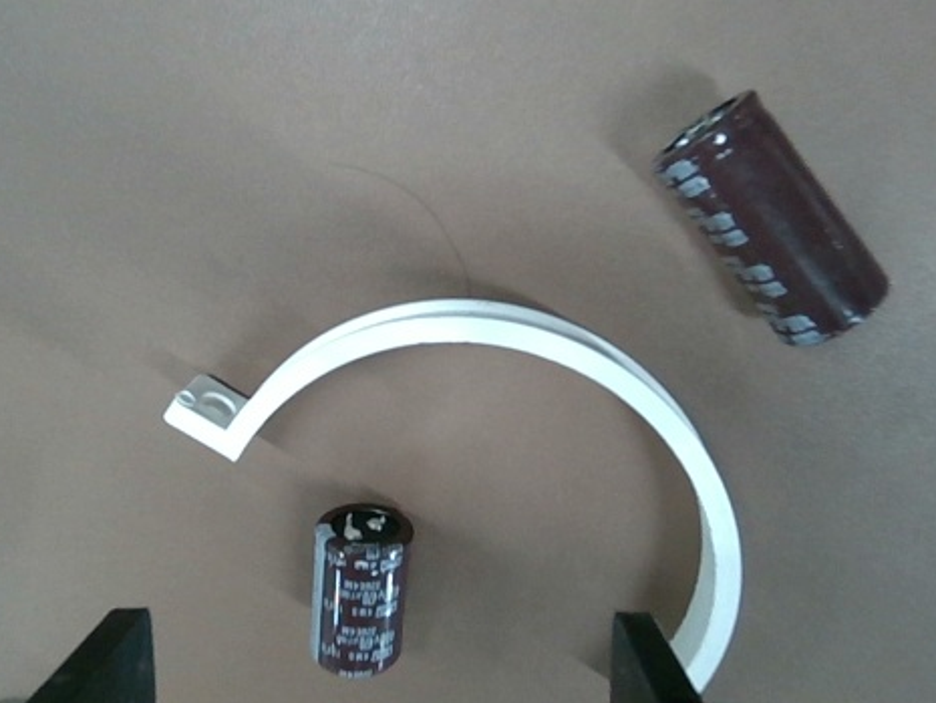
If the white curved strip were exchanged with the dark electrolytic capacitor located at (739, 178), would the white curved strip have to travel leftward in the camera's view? no
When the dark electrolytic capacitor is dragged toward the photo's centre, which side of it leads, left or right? left
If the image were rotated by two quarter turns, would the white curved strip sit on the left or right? right
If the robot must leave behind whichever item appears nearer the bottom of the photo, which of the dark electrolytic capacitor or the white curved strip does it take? the dark electrolytic capacitor
